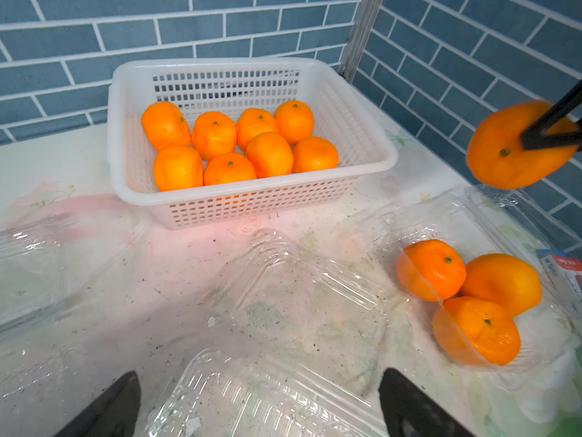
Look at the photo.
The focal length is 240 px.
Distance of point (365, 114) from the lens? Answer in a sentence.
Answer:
Seen from the camera, point (365, 114) lies at a depth of 38 cm.
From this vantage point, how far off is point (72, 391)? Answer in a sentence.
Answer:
The z-distance from the camera to point (72, 391) is 21 cm.
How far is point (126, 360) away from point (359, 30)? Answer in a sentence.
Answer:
The 3D distance between point (126, 360) and point (359, 30) comes to 77 cm.
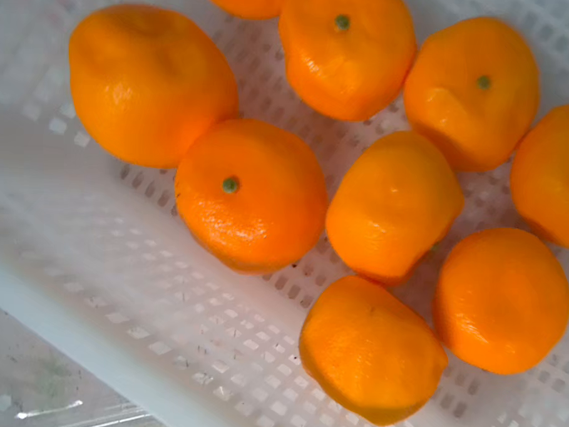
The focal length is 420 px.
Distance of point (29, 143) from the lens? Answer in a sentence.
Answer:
Seen from the camera, point (29, 143) lies at a depth of 27 cm.
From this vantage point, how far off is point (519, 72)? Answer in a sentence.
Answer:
The z-distance from the camera to point (519, 72) is 21 cm.
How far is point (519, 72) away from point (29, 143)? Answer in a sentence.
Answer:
The 3D distance between point (519, 72) and point (29, 143) comes to 25 cm.
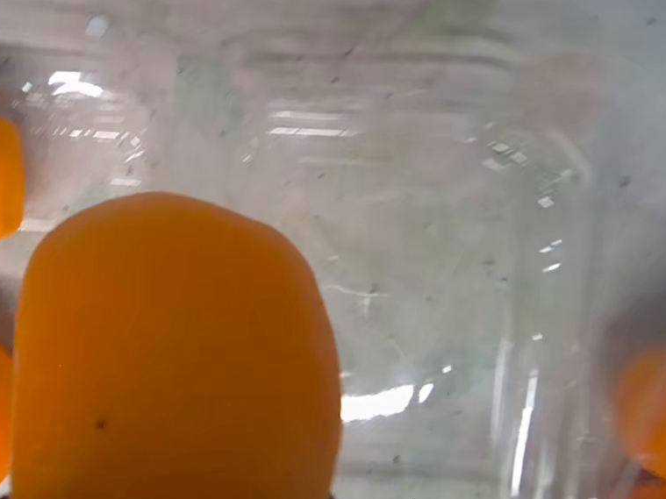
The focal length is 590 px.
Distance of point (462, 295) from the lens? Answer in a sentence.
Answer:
Seen from the camera, point (462, 295) lies at a depth of 33 cm.
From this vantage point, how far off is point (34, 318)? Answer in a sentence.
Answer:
The z-distance from the camera to point (34, 318) is 8 cm.
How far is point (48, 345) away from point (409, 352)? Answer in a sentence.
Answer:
The 3D distance between point (48, 345) and point (409, 352) comes to 26 cm.
